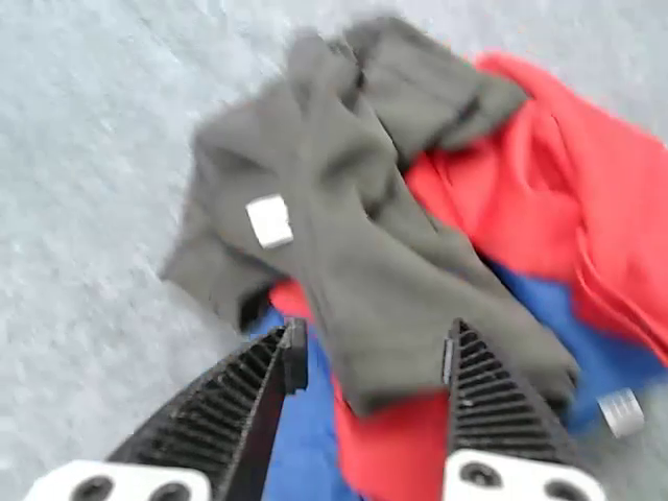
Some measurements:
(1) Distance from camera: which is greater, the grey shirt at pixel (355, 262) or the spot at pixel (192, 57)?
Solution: That's the spot at pixel (192, 57).
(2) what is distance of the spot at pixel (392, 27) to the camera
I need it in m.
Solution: Roughly 0.237 m from the viewpoint.
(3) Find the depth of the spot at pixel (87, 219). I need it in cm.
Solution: Close to 25.8 cm.
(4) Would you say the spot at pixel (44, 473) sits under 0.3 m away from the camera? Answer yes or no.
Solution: Yes.
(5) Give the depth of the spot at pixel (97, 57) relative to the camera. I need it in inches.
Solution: Maybe 11.0 in.
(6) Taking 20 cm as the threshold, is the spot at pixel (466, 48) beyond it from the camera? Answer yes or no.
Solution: Yes.
